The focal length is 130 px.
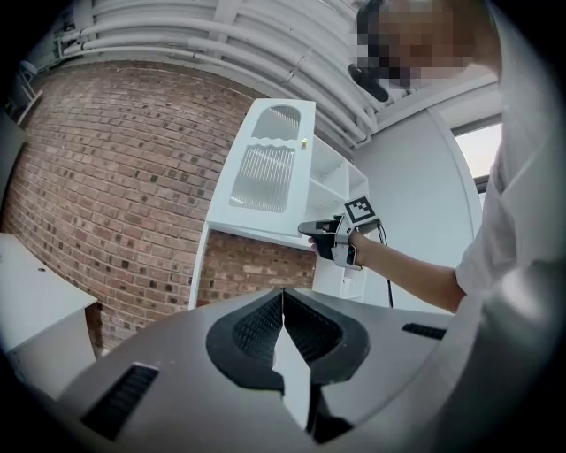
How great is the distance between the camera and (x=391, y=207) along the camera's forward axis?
101.7 cm

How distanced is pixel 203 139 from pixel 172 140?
0.629ft

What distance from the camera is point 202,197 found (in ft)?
2.183

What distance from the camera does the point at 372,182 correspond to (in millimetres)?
1235

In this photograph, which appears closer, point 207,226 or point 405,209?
point 207,226

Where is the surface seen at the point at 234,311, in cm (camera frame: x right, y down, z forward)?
(-2.7, 5.0, 6.6)

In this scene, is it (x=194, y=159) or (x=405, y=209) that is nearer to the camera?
(x=194, y=159)

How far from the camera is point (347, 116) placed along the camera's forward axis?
39.98 inches

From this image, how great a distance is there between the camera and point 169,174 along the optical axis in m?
0.576

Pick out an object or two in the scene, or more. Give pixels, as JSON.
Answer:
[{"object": "brick wall", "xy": [115, 177]}]

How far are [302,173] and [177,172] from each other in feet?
2.236

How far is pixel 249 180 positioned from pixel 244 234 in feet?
1.083

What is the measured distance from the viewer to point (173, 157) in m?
0.590

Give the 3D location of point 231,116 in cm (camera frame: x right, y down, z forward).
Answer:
(-37.1, -79.3, 78.5)

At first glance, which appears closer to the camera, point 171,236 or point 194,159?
point 171,236

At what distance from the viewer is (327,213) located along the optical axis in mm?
885

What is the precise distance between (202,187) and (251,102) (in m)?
0.880

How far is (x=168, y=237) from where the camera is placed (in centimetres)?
55.7
